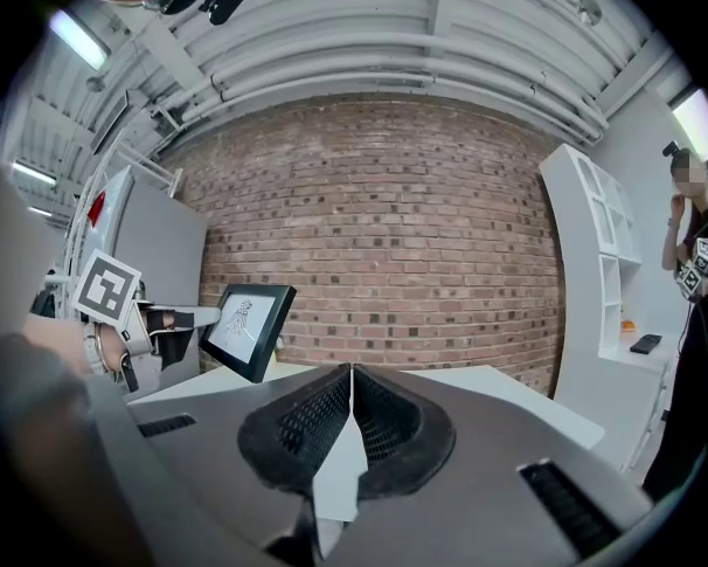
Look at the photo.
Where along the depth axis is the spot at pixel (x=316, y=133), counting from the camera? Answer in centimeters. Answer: 88.2 centimeters
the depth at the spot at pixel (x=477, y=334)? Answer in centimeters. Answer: 72.9 centimeters
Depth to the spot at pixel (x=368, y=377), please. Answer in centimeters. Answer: 9.2 centimeters
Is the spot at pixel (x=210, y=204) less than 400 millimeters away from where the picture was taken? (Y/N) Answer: N
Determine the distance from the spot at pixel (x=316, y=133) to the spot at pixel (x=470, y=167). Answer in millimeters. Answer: 937 millimeters
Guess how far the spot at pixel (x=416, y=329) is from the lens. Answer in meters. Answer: 0.759 meters
